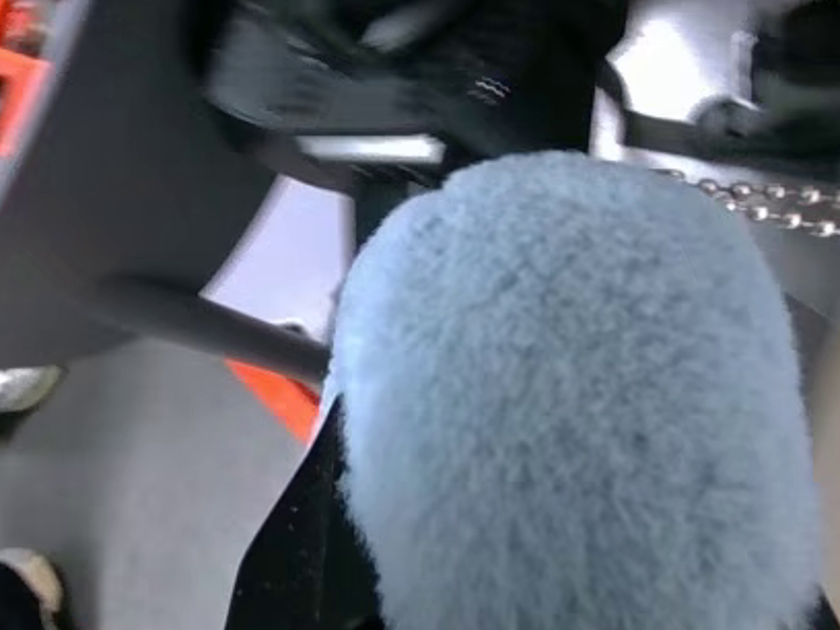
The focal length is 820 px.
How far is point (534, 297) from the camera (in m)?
0.06
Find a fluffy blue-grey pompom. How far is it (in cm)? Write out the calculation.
Position in the image: (577, 462)
Opposite edges: (340, 481), (814, 481)
Span in the image = 814 − 340 = 474 px
Physical span ≈ 3.6 cm
Depth = focal length × physical span ÷ span in the image = 820 × 3.6 ÷ 474 = 6.2 cm
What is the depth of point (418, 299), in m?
0.07
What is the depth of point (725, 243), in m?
0.07
